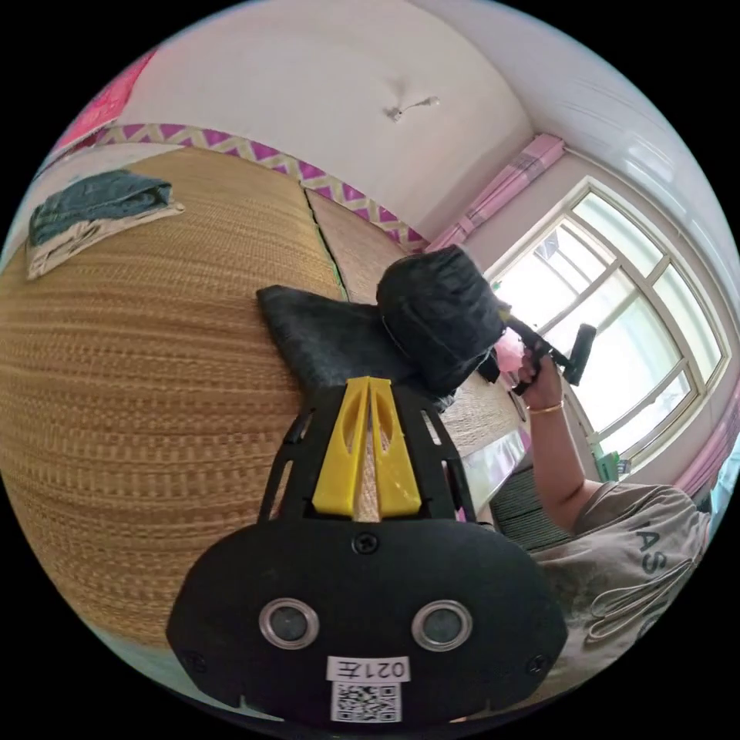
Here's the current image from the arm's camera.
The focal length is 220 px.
Input: Which one is less deep in the scene, pixel (229, 265) or pixel (478, 247)?
Output: Pretty sure it's pixel (229, 265).
Input: How far does pixel (442, 219) lie from the point of view of this shot (m)?
Output: I'd say 2.440 meters.
Input: What is the distance between the camera and pixel (210, 267) (m)?
Output: 0.353 meters.
Input: Range to pixel (465, 213) (m)?
Output: It's about 2.143 meters away.
Input: Pixel (206, 253) — depth (m)?
Output: I'd estimate 0.364 meters.
Input: Estimate the camera's range to pixel (204, 321). Use m.
Output: Its depth is about 0.289 meters.
